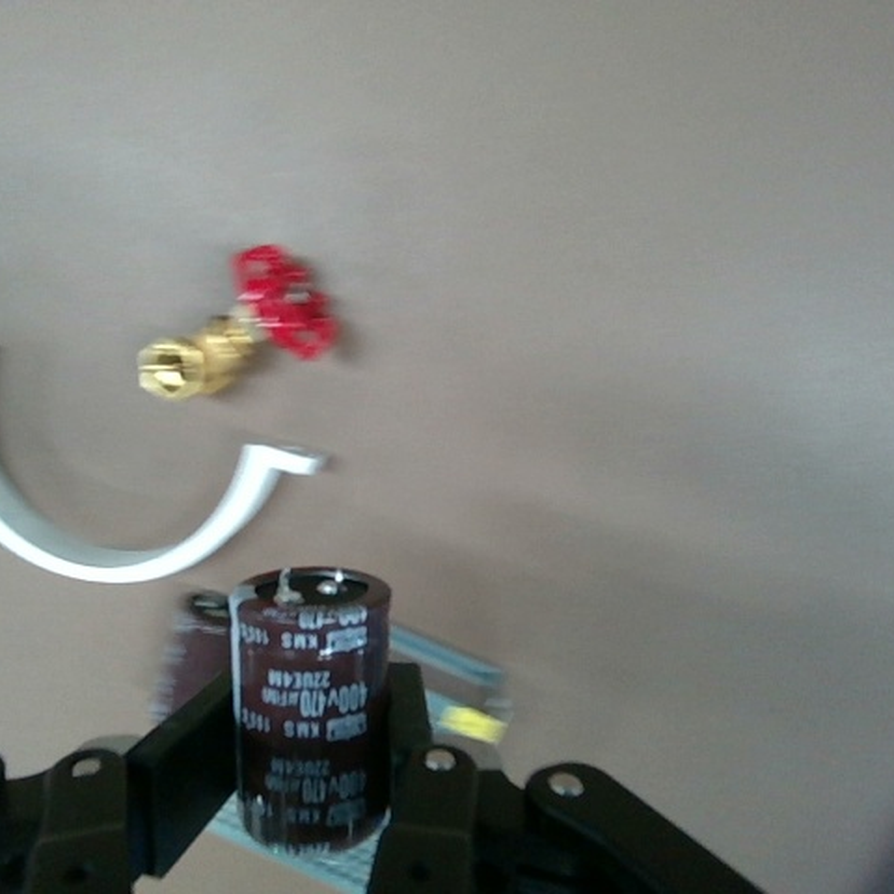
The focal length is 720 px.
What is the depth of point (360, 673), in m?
0.129
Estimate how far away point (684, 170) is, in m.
0.282
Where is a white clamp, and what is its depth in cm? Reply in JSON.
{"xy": [17, 524], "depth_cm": 34.2}
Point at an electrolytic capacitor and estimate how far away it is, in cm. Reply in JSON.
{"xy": [310, 704], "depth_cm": 12.6}
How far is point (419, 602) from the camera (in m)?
0.334
